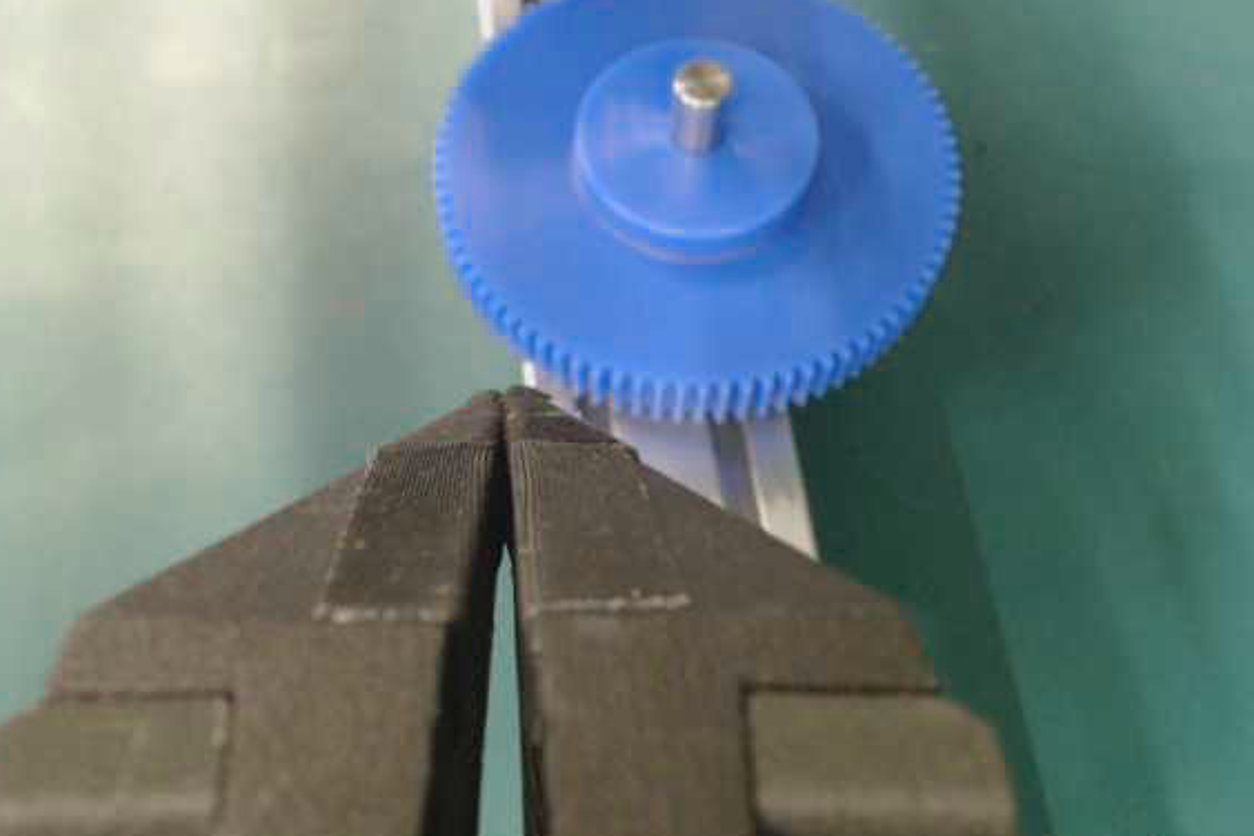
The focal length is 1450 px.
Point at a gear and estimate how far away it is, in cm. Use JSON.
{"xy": [723, 283], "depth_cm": 31.4}
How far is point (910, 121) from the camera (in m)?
0.330
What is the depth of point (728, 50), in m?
0.329
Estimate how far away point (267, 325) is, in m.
0.371
